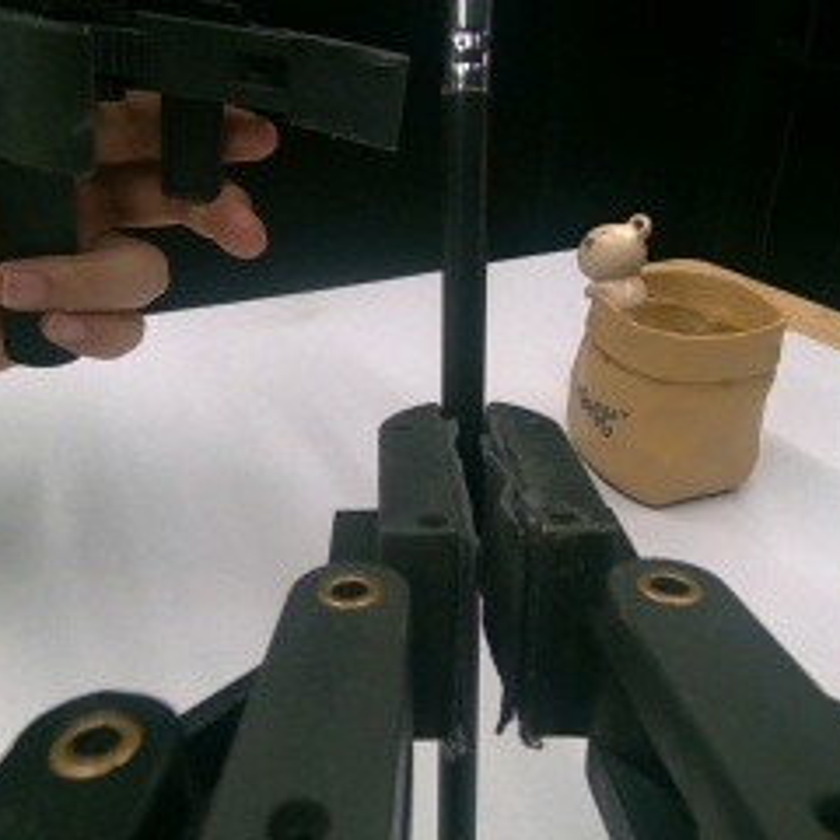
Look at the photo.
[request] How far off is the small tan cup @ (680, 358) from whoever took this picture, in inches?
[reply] ~10.9 inches
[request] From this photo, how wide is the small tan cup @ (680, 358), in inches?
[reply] ~3.0 inches
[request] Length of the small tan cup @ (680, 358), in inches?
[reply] ~4.3 inches
